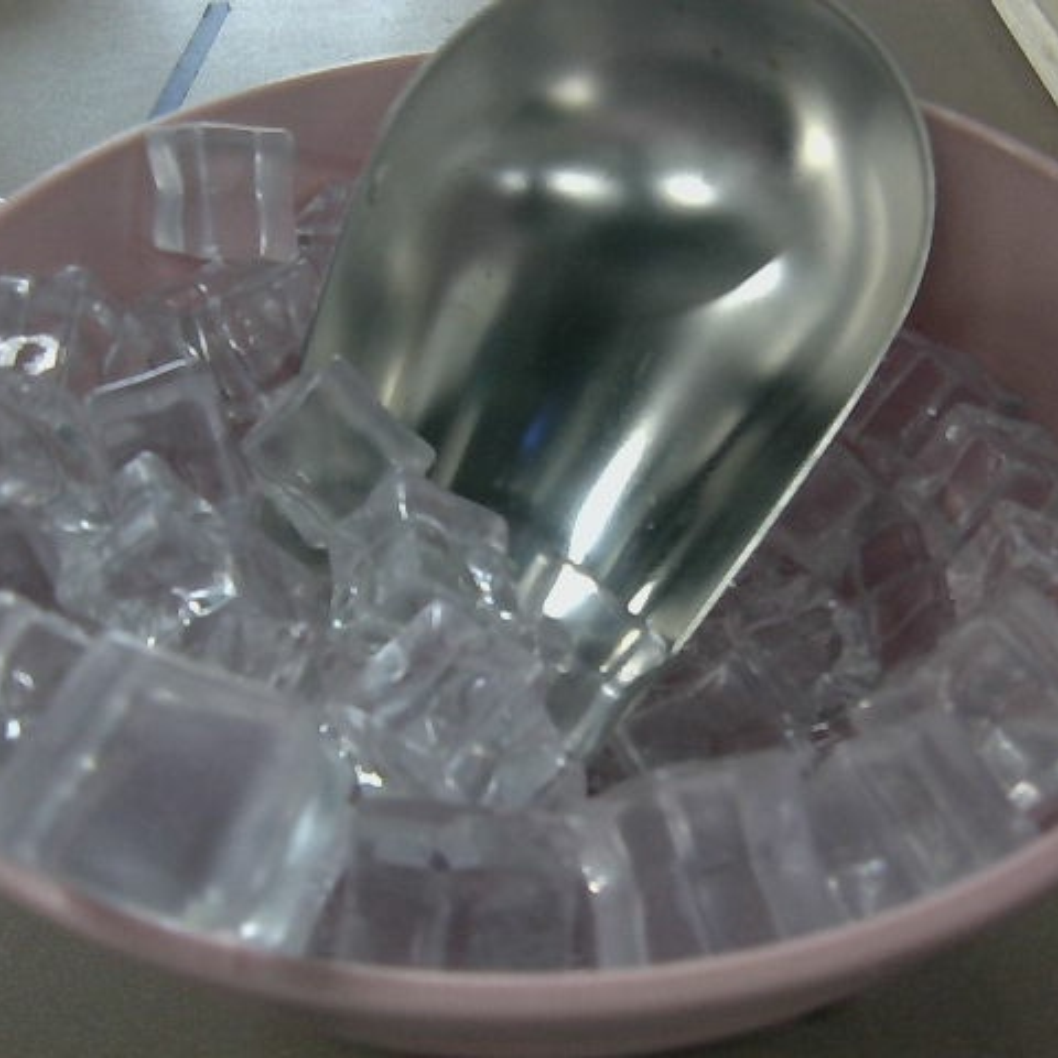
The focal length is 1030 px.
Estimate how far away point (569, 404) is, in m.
0.167
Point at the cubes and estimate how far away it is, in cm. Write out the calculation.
Pixel: (173, 772)
Endpoints: (29, 731), (342, 862)
Size in the image = √((342 - 29)² + (862 - 731)²) = 339 px
Actual size ≈ 3.1 cm
Depth = focal length × actual size / size in the image = 1030 × 3.1 / 339 = 9.4 cm
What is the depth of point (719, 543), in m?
0.161
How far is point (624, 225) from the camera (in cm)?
17.1
